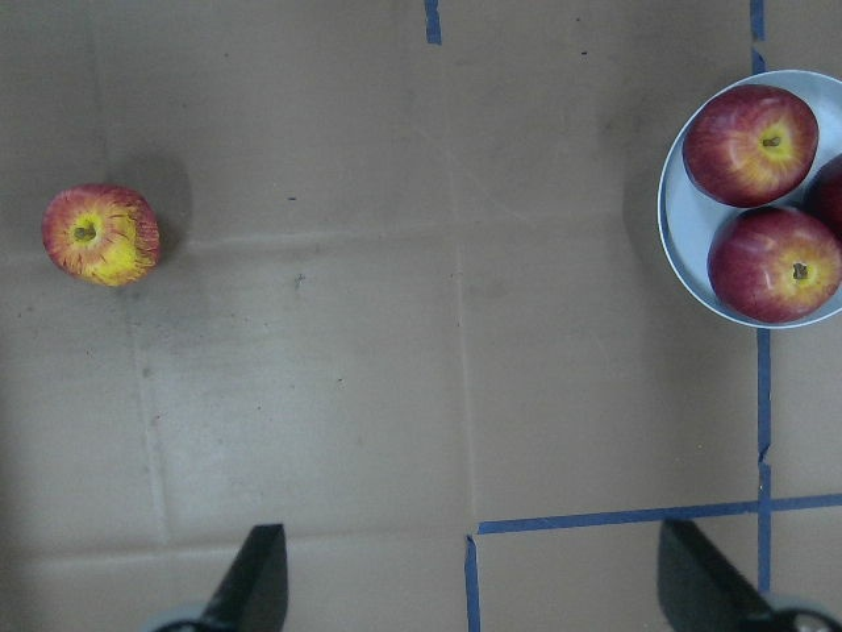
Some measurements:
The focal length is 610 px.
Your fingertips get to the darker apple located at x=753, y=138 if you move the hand 19.2cm to the right, 14.6cm up and 23.9cm forward.
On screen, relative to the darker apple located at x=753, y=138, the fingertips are lower.
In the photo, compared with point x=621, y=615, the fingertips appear higher.
